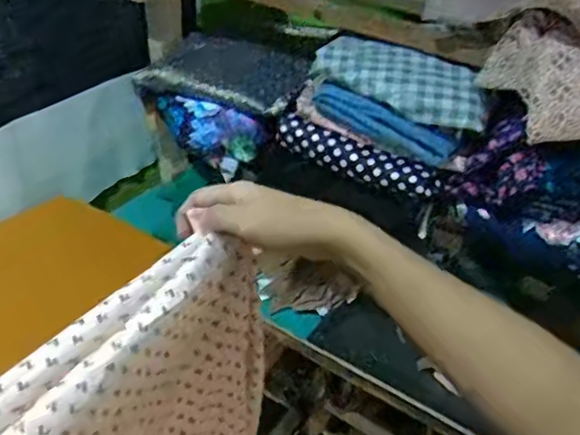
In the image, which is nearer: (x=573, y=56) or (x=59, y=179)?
(x=573, y=56)

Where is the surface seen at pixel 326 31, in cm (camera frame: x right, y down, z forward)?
(5.9, -30.2, 97.7)

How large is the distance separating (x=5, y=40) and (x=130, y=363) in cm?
74.0

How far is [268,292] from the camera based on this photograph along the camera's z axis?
1.074 meters

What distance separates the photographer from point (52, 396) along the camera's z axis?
34.2 centimetres

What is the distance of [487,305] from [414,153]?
416 millimetres

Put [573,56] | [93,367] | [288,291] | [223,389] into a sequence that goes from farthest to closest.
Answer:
[288,291] → [573,56] → [223,389] → [93,367]

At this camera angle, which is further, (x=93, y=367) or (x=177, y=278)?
(x=177, y=278)

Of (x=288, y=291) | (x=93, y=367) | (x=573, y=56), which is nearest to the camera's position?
(x=93, y=367)

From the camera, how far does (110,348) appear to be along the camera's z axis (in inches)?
14.34

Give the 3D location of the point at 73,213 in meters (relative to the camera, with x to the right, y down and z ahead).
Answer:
(-0.343, -0.006, 0.941)

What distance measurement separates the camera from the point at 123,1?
1.065 metres

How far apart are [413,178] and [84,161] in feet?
2.360

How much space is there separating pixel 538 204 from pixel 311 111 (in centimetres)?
31.1

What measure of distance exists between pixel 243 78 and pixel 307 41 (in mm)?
143

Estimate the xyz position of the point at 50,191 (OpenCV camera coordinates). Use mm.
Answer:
(-458, -49, 1134)

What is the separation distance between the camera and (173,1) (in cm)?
109.7

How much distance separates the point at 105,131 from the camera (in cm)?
122.0

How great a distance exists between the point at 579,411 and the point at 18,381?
0.322 meters

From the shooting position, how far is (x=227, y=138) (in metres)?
0.936

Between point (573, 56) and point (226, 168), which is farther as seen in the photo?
point (226, 168)

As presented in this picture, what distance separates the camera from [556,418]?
351mm

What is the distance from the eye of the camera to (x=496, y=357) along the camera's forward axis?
36.8 cm
